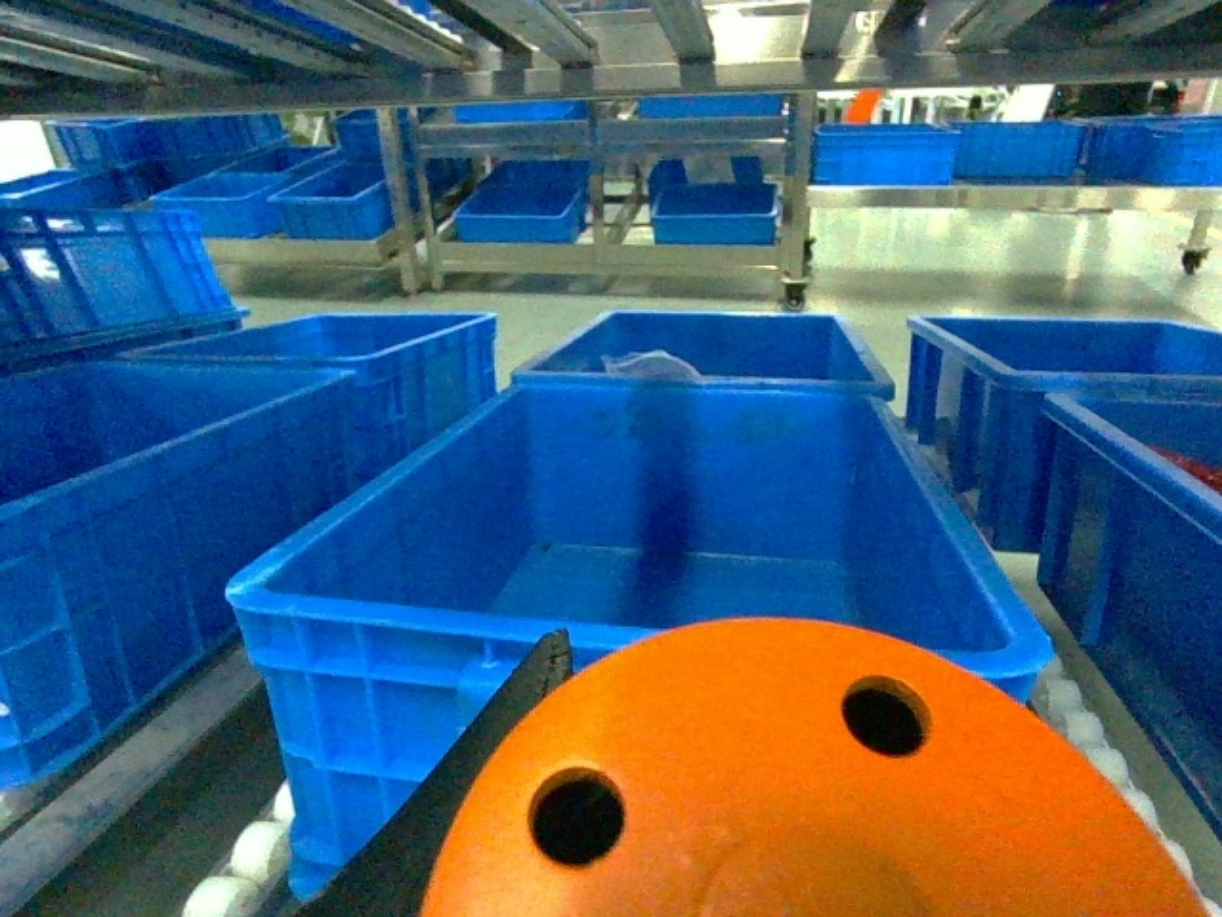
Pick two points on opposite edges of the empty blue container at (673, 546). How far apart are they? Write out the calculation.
True span ≈ 37.1 cm
Edge pixels: (252, 661), (926, 477)
Span in the image = √((926 - 252)² + (661 - 477)²) = 699 px
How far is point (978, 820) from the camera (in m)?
0.06
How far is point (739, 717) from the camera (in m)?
0.07
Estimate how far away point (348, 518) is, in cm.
39.1
